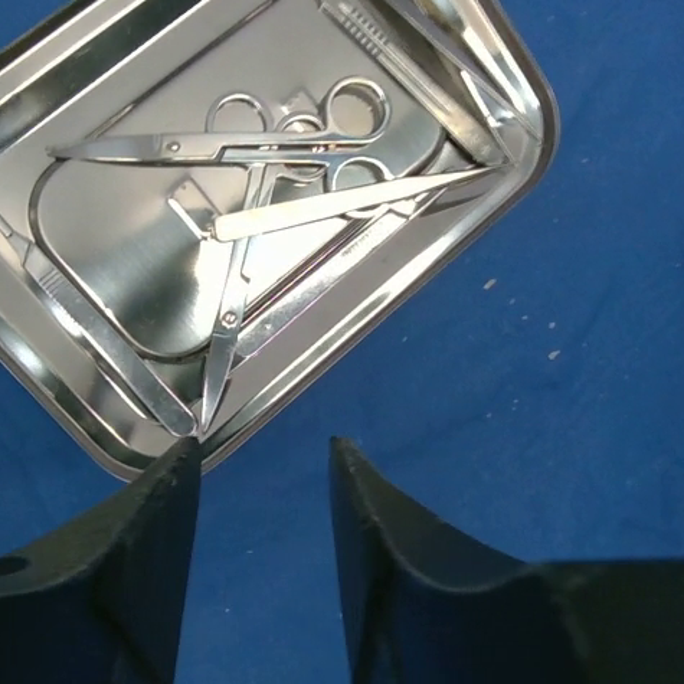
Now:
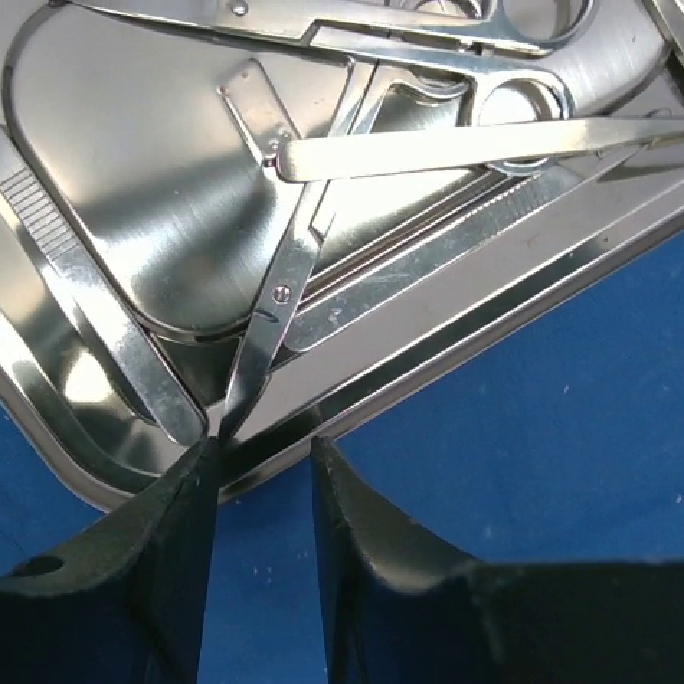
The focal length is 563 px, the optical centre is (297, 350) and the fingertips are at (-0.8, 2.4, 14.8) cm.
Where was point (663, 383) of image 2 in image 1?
[469, 333]
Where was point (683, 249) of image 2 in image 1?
[475, 249]
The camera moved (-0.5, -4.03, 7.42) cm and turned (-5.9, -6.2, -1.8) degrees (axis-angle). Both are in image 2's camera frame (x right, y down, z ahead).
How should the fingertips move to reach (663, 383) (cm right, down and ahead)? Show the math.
Match in image 1: (469, 333)
Lens distortion: small
Without the rotation = (469, 333) rotated by (5.9, 6.2, 1.8) degrees = (541, 279)
Disparity in x = 541 - 663 = -122 px
Pixels from centre = 541 - 297 = 244 px
Depth = (focal length * move right - pixels from centre * move ahead) / disparity = (563 * (-0.5) - 244 * 7.42) / (-122) = (-281.5 - 1810.48) / (-122) = -2091.98 / (-122) = 17.1 cm
Right of the camera ≈ 11.3 cm
Down from the camera ≈ 1.0 cm
From the fingertips = (right, down, depth) - fingertips = (11.3, 1.0, 17.1) - (-0.8, 2.4, 14.8) = (12.1, -1.4, 2.3) cm
Between the fingers? no
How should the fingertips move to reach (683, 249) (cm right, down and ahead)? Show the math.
Match in image 1: (475, 249)
Lens distortion: small
Without the rotation = (475, 249) rotated by (5.9, 6.2, 1.8) degrees = (554, 189)
Disparity in x = 554 - 683 = -129 px
Pixels from centre = 554 - 297 = 257 px
Depth = (focal length * move right - pixels from centre * move ahead) / disparity = (563 * (-0.5) - 257 * 7.42) / (-129) = (-281.5 - 1906.94) / (-129) = -2188.44 / (-129) = 17.0 cm
Right of the camera ≈ 11.8 cm
Down from the camera ≈ -3.1 cm
From the fingertips = (right, down, depth) - fingertips = (11.8, -3.1, 17.0) - (-0.8, 2.4, 14.8) = (12.6, -5.5, 2.2) cm
Between the fingers? no
